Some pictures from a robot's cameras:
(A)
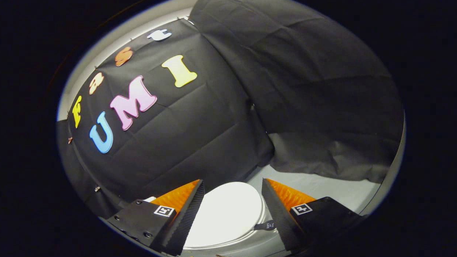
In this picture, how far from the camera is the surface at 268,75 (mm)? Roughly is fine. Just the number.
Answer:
587
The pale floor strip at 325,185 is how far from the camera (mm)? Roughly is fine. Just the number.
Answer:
435
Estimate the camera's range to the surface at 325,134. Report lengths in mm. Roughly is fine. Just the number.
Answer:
523
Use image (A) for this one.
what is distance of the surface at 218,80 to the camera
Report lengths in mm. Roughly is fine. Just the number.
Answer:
722
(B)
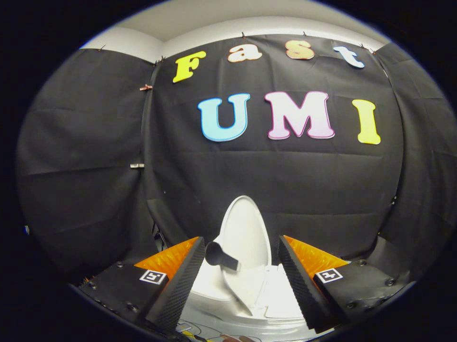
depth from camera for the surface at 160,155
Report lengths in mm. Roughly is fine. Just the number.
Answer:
1074
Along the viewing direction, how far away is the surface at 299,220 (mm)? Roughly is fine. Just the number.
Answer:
734
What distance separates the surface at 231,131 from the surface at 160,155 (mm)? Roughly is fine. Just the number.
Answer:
580
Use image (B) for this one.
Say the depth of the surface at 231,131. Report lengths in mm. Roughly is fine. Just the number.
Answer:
839
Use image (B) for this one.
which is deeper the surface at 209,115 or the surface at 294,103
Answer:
surface at 209,115
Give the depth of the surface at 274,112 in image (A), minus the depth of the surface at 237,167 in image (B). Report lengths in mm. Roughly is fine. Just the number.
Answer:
-121
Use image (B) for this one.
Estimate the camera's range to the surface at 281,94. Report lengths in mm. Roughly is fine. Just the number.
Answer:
714
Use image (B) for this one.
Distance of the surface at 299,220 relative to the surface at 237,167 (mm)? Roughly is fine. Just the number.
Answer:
480
